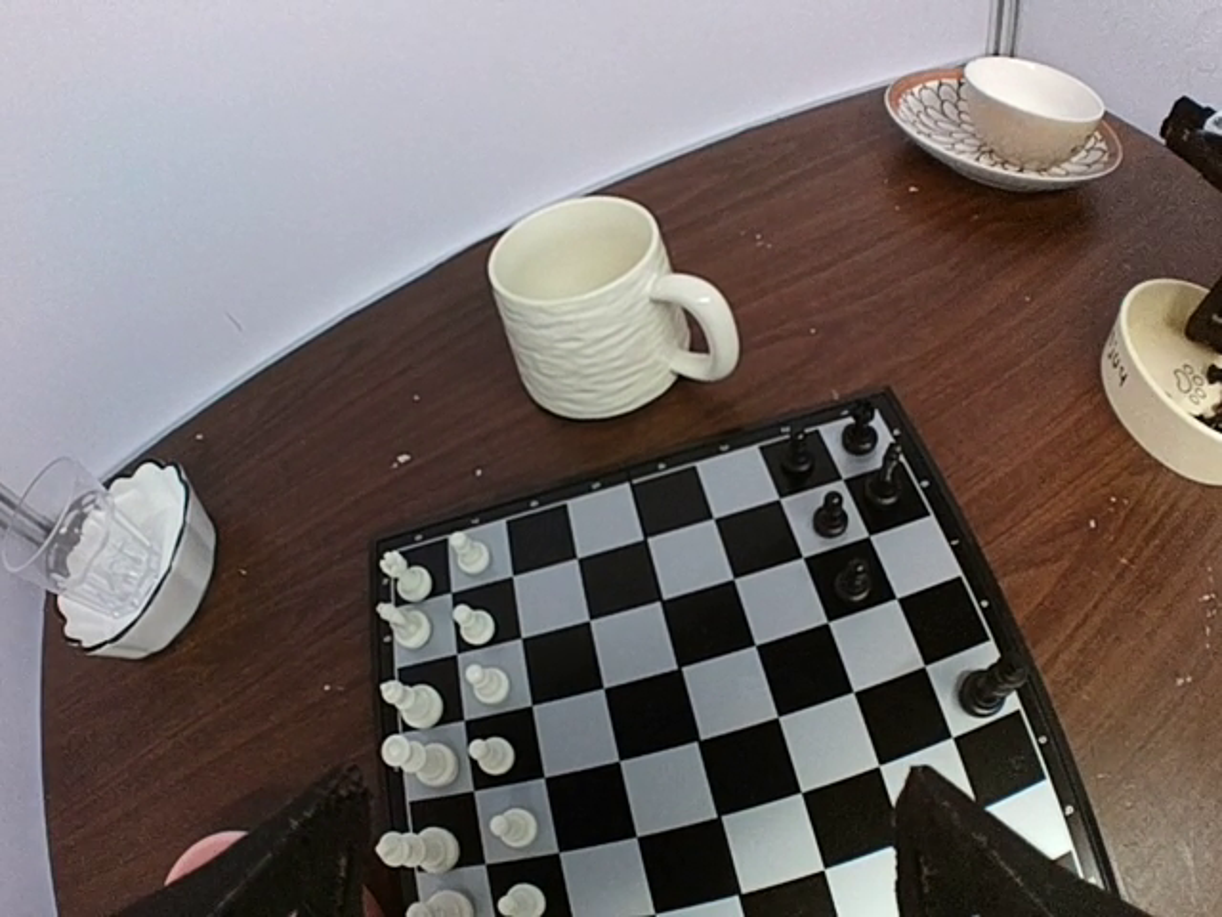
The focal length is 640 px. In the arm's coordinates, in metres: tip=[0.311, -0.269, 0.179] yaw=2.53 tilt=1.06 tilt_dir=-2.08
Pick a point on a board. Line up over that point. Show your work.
Board: pixel (718, 725)
Going straight down, the gripper lands at: (705, 850)
Gap right in the picture ~ 0.007 m
Gap up in the picture ~ 0.049 m
Picture right, in the arm's axes = (cos(yaw), sin(yaw)) = (cos(2.53), sin(2.53)) = (-0.819, 0.574)
Picture up, in the arm's axes = (-sin(yaw), cos(yaw)) = (-0.574, -0.819)
Move = gap right * picture right + gap up * picture up = 0.007 * (-0.819, 0.574) + 0.049 * (-0.574, -0.819) = (-0.034, -0.036) m
New position = tip + move = (0.311, -0.269) + (-0.034, -0.036) = (0.277, -0.305) m
Distance to move = sqrt((-0.034)**2 + (-0.036)**2) = 0.050 m
Lined up to begin with (within 0.02 m)? 0.050 >= 0.02, so no
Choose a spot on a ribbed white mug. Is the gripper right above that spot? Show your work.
Ribbed white mug: pixel (592, 300)
Going straight down, the gripper lands at: (705, 850)
Gap right in the picture ~ -0.034 m
Gap up in the picture ~ 0.224 m
Picture right, in the arm's axes = (cos(yaw), sin(yaw)) = (cos(2.53), sin(2.53)) = (-0.819, 0.574)
Picture up, in the arm's axes = (-sin(yaw), cos(yaw)) = (-0.574, -0.819)
Move = gap right * picture right + gap up * picture up = -0.034 * (-0.819, 0.574) + 0.224 * (-0.574, -0.819) = (-0.101, -0.203) m
New position = tip + move = (0.311, -0.269) + (-0.101, -0.203) = (0.210, -0.472) m
Distance to move = sqrt((-0.101)**2 + (-0.203)**2) = 0.227 m
Lined up (within 0.02 m)? 0.227 >= 0.02, so no
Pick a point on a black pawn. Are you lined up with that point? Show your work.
Black pawn: pixel (986, 688)
Going straight down, the gripper lands at: (705, 850)
Gap right in the picture ~ 0.109 m
Gap up in the picture ~ 0.046 m
Picture right, in the arm's axes = (cos(yaw), sin(yaw)) = (cos(2.53), sin(2.53)) = (-0.819, 0.574)
Picture up, in the arm's axes = (-sin(yaw), cos(yaw)) = (-0.574, -0.819)
Move = gap right * picture right + gap up * picture up = 0.109 * (-0.819, 0.574) + 0.046 * (-0.574, -0.819) = (-0.116, 0.025) m
New position = tip + move = (0.311, -0.269) + (-0.116, 0.025) = (0.195, -0.244) m
Distance to move = sqrt((-0.116)**2 + 0.025**2) = 0.119 m
Lined up (within 0.02 m)? 0.119 >= 0.02, so no
